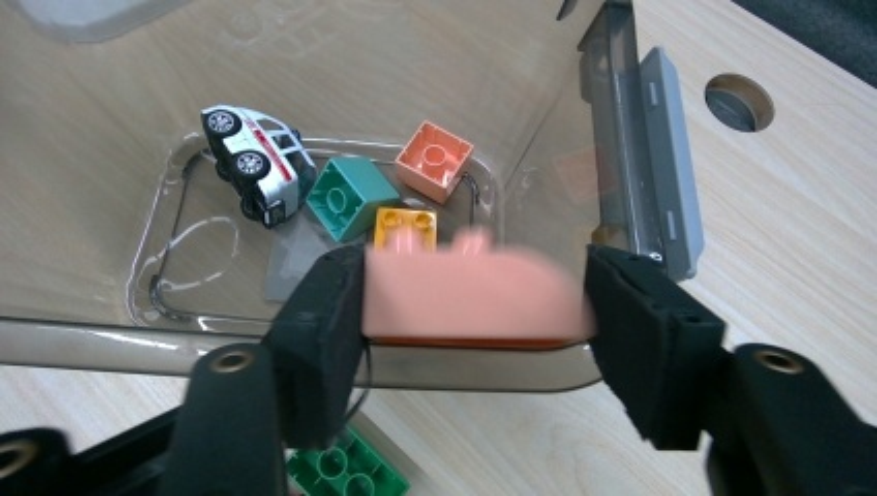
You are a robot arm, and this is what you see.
- If a horizontal line swept down the image from its top edge, which would it touch first, the pink brick near (470, 296) or the toy car?
- The toy car
- After turning the image a quarter turn counterclockwise, would the toy car sit below or above the orange brick near (435, 158)?
- Below
- Putting the toy car into the spot the orange brick near (435, 158) currently occupies means moving it which way in the image, left or right?
- Right
